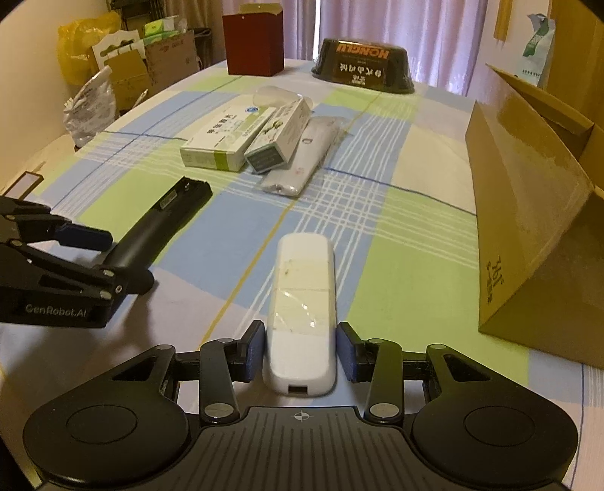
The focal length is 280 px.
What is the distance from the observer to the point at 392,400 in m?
0.06

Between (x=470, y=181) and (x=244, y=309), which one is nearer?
(x=244, y=309)

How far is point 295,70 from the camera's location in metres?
0.52

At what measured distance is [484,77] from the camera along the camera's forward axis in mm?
252

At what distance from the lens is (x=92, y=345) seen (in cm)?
15.5

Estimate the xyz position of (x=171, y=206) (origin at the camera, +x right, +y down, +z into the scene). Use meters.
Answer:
(-0.110, -0.047, 0.219)

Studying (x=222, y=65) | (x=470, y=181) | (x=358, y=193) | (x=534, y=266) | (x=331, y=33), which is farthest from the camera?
(x=331, y=33)

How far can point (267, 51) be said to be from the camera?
440 millimetres

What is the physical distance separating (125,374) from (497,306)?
19.5 cm

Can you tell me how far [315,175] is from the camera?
0.27 m

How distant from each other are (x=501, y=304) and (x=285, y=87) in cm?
47.4

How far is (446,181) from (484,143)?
2.59 inches

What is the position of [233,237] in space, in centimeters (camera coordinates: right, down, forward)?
(-5.4, -1.9, 21.9)

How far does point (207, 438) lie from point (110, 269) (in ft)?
0.45

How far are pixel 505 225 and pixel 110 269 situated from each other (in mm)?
265

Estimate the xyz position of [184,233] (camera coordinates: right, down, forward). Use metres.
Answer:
(-0.097, -0.023, 0.221)

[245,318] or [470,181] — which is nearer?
[245,318]

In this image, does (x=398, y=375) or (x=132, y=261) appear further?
(x=132, y=261)

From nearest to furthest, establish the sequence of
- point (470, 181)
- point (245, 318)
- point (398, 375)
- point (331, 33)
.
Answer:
point (398, 375)
point (245, 318)
point (470, 181)
point (331, 33)

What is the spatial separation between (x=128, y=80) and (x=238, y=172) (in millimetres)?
1115

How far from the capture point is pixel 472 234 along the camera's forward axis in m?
0.23

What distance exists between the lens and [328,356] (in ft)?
0.42

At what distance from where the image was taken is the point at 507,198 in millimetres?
167
